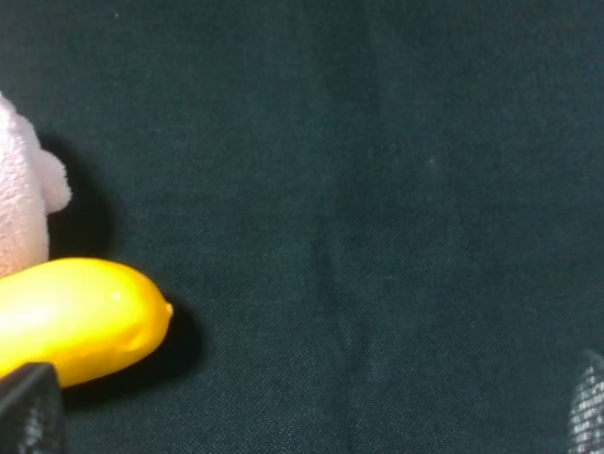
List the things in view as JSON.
["pink plush thing", "smooth yellow object", "gripper fingers", "dark cloth"]

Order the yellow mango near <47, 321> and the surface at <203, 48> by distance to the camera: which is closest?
yellow mango near <47, 321>

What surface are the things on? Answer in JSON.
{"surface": "dark cloth"}

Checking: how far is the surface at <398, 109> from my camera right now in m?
0.447

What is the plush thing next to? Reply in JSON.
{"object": "pink plush thing", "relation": "next to", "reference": "smooth yellow object"}

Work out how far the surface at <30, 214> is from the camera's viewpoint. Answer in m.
0.340

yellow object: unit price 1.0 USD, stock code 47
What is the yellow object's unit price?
The yellow object's unit price is 1.0 USD.

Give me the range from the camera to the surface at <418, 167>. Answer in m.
0.430

